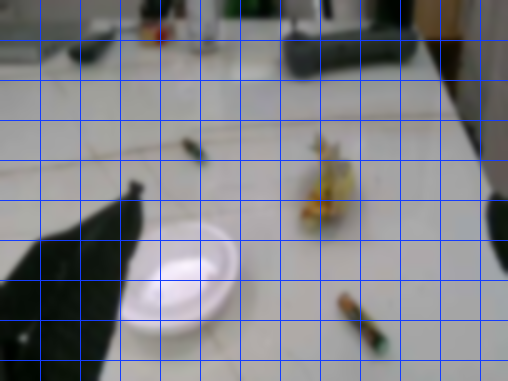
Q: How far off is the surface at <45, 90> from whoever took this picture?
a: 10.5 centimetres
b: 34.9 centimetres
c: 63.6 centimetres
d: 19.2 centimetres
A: c
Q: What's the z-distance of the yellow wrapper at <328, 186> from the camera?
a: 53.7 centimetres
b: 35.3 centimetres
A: b
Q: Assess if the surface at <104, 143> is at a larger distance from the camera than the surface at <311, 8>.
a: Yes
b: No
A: b
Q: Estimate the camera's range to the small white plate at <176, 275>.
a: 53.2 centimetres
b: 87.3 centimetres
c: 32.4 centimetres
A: c
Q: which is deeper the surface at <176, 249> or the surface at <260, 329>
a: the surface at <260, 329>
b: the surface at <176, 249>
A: b
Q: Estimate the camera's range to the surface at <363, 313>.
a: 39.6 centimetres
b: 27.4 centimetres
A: b
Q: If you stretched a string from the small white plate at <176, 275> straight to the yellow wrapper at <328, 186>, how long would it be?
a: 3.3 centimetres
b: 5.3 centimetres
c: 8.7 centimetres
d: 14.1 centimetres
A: d
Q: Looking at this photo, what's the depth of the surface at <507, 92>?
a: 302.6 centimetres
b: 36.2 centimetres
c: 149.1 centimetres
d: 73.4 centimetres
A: c
